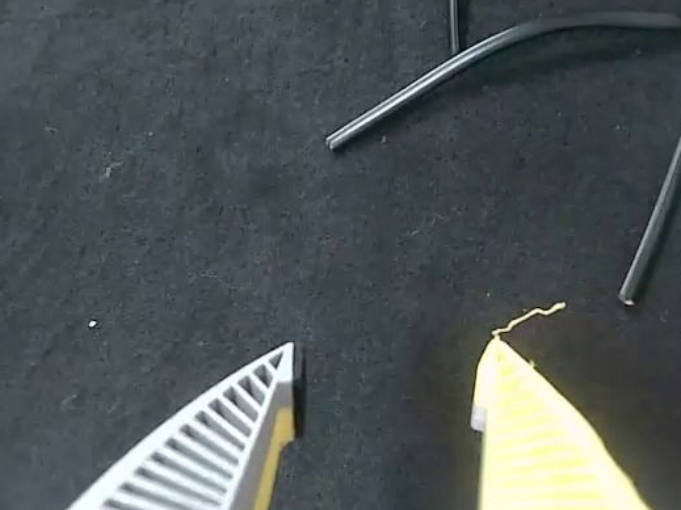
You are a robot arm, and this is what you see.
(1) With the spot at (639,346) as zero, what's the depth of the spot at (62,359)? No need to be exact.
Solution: About 0.03 meters further away.
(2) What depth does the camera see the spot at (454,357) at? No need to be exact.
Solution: 0.15 meters from the camera.
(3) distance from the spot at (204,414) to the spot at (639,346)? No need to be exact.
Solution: Somewhere around 0.10 meters.
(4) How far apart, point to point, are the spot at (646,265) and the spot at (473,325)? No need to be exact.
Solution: Somewhere around 0.04 meters.
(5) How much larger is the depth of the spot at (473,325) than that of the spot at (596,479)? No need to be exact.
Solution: About 0.06 meters further away.
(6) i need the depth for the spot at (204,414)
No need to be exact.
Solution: It's roughly 0.10 meters from the lens.
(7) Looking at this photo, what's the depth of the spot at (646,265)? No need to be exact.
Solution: I'd estimate 0.15 meters.
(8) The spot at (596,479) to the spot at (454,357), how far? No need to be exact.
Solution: Around 0.06 meters, point to point.
